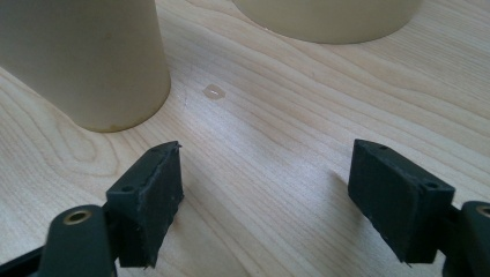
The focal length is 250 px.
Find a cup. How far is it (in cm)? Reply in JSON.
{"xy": [324, 21], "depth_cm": 13.8}
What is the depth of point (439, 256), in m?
0.081
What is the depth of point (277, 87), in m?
0.132
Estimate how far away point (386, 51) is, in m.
0.145
